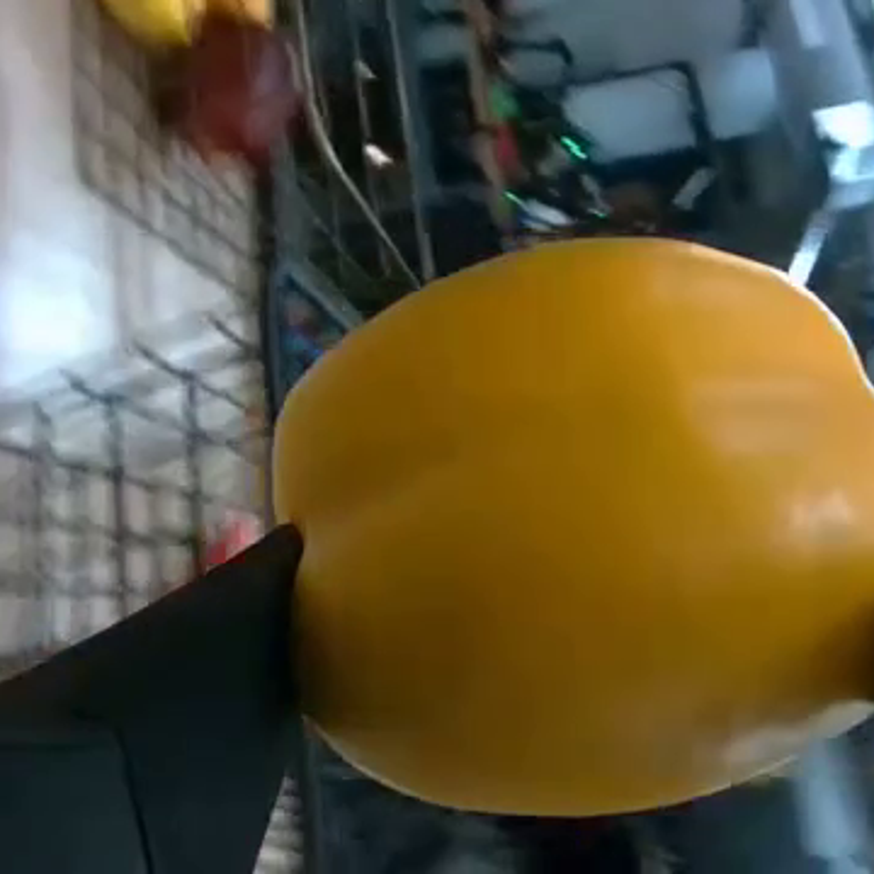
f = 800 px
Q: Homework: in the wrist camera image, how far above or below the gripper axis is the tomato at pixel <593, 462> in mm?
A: Roughly 24mm up.
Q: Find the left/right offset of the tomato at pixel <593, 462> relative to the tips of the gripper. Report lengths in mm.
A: Approximately 5mm to the left.
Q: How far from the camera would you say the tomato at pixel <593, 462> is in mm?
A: About 82mm from the camera.
